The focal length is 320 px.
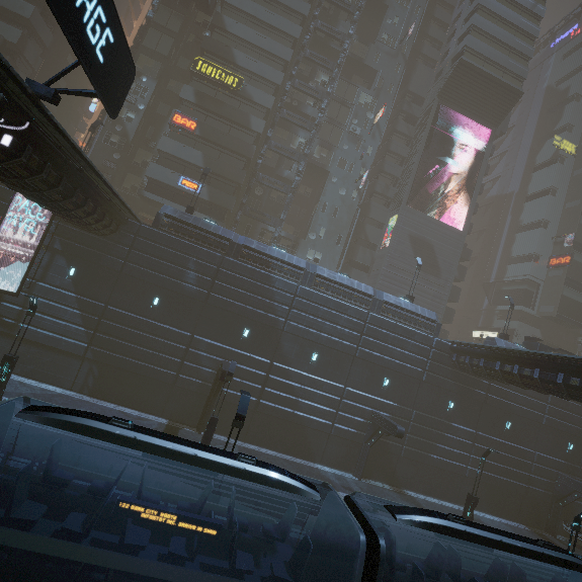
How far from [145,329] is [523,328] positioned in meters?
55.8

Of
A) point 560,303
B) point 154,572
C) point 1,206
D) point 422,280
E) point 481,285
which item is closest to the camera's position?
point 154,572

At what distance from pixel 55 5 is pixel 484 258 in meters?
71.1

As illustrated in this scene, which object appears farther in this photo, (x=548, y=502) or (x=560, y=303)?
(x=560, y=303)

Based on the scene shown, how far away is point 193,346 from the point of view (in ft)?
73.2

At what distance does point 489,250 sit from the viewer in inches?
2499

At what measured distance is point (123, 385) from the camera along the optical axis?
21334 millimetres

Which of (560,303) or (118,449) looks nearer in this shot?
(118,449)

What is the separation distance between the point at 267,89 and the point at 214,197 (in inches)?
539

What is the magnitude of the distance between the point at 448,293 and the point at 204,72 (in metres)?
36.7

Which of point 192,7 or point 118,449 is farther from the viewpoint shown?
point 192,7

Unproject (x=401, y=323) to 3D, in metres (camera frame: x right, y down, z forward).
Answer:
(8.83, 2.62, 26.51)

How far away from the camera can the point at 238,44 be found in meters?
34.6

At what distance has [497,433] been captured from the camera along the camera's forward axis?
27700mm

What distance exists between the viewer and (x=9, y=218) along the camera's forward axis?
66.6 feet

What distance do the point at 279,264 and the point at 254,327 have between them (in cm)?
508

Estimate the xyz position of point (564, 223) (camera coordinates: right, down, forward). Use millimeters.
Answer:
(44258, -11007, 54441)

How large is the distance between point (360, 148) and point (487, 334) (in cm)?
3823

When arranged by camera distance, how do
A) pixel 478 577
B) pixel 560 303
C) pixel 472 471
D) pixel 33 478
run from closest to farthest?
pixel 478 577, pixel 33 478, pixel 472 471, pixel 560 303

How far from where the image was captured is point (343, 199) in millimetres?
39211

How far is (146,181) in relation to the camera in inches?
1348

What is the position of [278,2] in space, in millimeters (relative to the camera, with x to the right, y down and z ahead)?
(-1413, -31913, 35676)

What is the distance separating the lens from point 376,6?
42764 millimetres
